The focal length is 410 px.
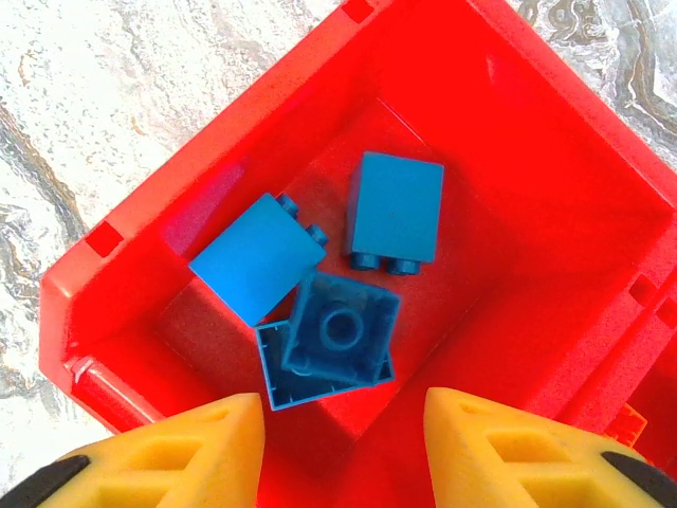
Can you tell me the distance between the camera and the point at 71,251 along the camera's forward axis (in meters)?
0.10

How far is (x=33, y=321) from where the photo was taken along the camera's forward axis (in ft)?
0.55

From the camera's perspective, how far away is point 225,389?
0.561 ft

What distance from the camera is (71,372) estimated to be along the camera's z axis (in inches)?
4.93

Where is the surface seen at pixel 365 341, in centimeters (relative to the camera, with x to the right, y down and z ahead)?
(0.9, 3.1, 14.9)

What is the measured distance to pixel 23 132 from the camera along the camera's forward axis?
0.566ft

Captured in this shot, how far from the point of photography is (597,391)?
110mm

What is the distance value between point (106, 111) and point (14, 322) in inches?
3.75

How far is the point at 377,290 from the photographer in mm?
145

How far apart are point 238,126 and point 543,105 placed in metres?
0.09

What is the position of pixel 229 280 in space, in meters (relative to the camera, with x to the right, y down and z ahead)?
(-0.039, 0.009, 0.144)

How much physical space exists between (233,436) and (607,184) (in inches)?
5.06

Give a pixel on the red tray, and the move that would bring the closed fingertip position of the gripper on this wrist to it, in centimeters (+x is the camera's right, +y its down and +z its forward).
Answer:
(529, 138), offset (6.2, -7.4, 4.3)

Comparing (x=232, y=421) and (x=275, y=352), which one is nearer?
(x=232, y=421)

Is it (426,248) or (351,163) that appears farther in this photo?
(351,163)

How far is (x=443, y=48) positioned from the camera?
0.13 metres

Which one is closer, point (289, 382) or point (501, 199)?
point (289, 382)

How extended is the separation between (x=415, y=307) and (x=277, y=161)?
0.09m
